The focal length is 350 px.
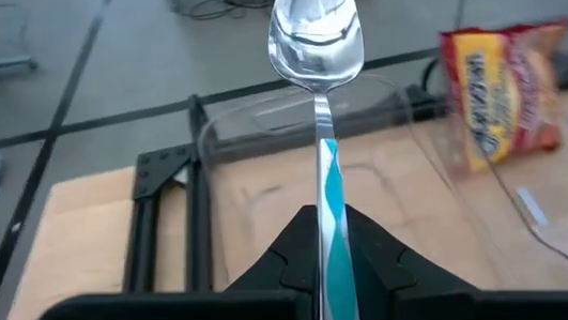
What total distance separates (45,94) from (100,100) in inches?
13.85

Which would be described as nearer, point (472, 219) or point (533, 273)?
point (533, 273)

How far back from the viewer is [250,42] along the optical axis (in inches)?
77.16

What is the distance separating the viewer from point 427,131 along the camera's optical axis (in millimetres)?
386

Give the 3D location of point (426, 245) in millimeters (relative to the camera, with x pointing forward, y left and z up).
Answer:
(305, -126, -76)

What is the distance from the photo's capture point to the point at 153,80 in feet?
6.010

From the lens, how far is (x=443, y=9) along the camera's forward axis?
197.8 cm

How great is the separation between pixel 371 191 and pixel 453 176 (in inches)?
3.33

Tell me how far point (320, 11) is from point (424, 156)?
0.891 feet

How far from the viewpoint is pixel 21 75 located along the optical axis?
2008 millimetres

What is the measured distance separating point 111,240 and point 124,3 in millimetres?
2615

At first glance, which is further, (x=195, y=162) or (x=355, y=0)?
(x=355, y=0)

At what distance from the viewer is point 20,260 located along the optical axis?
1.247m

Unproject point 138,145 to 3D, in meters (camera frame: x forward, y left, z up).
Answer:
(1.541, 0.643, 0.067)

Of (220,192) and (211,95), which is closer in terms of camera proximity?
(220,192)

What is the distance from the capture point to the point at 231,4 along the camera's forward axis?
7.410 feet

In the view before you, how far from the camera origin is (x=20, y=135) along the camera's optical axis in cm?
167.3
